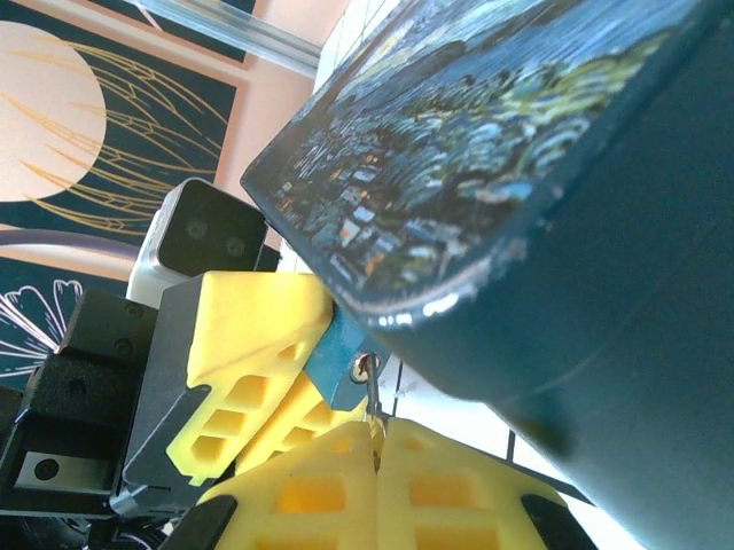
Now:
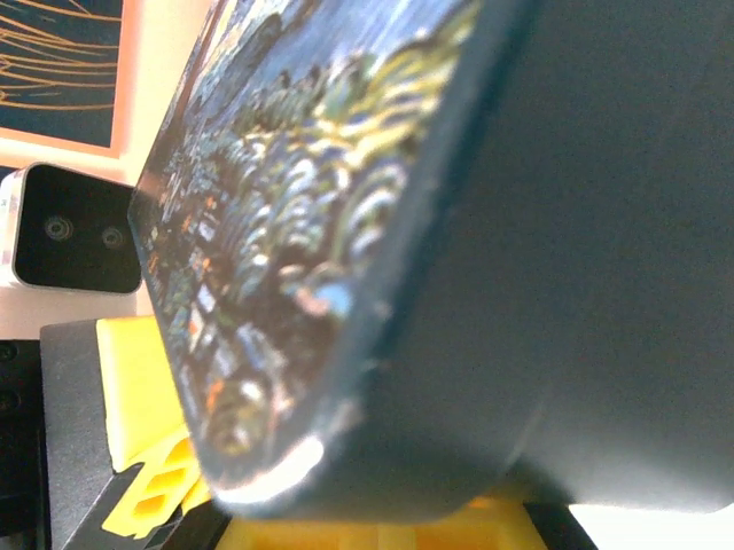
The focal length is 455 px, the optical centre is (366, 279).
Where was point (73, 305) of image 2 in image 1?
hidden
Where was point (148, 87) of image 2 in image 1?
hidden
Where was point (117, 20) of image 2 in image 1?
[213, 172]
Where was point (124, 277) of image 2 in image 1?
hidden
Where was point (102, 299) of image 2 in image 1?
hidden
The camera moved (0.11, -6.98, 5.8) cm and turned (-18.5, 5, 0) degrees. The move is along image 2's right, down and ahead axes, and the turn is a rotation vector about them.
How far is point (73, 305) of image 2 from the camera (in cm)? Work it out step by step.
Same point in image 1: hidden, so can't triangulate
Estimated depth ≈ 15.5 cm
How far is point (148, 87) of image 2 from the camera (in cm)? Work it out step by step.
Same point in image 1: hidden, so can't triangulate
Estimated depth ≈ 56.7 cm
